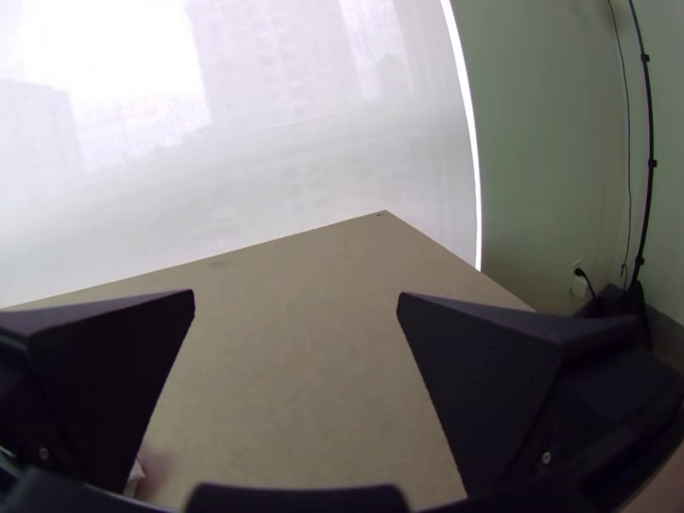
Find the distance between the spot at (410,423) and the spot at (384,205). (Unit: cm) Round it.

49cm.

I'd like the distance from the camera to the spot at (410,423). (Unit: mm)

205mm.

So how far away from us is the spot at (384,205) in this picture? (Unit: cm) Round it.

64cm.

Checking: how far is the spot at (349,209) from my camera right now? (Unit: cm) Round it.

62cm.

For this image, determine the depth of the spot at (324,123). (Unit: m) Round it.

0.55m.

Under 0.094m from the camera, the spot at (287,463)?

No.

